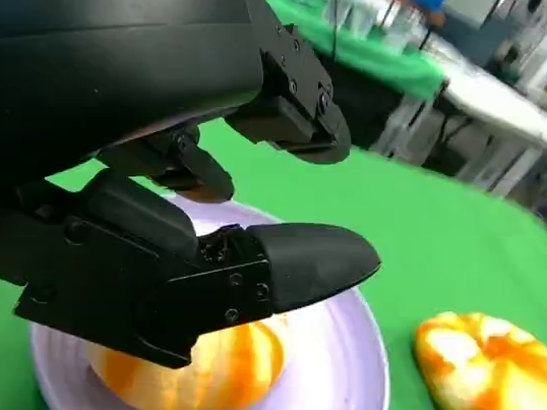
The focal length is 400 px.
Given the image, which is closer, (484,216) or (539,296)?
(539,296)

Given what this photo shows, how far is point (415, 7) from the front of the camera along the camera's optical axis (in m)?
0.897

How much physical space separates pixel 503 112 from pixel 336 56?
51.8 centimetres

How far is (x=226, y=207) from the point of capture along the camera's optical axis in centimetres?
29.6

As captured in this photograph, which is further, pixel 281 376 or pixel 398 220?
pixel 398 220

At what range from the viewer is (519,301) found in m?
0.402

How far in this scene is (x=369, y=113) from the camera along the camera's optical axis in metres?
0.908

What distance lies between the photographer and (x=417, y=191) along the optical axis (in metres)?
0.529

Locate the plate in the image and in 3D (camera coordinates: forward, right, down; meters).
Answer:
(351, 393), at (0.220, 0.043, 0.104)

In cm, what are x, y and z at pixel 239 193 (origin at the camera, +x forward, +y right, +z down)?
(36.9, -3.1, -1.0)

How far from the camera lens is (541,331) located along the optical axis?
373 mm

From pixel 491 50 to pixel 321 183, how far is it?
1454mm

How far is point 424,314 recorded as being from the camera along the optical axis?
32.9cm

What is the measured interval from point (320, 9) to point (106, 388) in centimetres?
89.3

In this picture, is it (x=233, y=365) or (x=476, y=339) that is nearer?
(x=233, y=365)

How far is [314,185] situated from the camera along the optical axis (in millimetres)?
436

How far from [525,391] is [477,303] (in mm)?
142

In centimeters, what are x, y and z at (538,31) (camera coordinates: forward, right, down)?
(449.4, 298.8, -197.3)
